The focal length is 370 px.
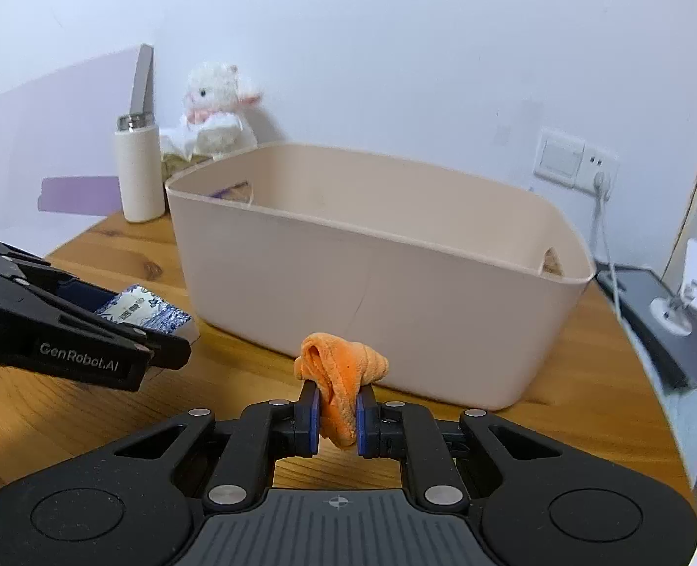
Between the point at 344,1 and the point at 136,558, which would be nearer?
the point at 136,558

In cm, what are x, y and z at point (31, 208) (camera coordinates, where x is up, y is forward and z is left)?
(22.8, 72.8, 88.6)

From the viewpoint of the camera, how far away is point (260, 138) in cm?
67.5

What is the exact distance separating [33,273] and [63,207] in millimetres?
805

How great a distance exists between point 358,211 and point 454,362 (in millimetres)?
228

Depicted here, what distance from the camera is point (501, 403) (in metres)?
0.223

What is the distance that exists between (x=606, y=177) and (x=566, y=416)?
1.825 ft

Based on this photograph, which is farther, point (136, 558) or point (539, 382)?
point (539, 382)

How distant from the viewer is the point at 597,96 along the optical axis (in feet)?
1.631

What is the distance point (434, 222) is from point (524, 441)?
0.318 meters

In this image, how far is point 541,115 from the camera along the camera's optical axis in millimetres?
548

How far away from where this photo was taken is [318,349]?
12.8cm

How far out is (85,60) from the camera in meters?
0.574

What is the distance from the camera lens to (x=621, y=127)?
50.9 centimetres

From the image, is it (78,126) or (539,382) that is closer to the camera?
(539,382)

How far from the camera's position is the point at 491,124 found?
0.581 metres

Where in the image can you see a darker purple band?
(82, 194)

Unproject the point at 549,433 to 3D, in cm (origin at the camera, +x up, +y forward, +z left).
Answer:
(-10.9, 22.5, -15.0)
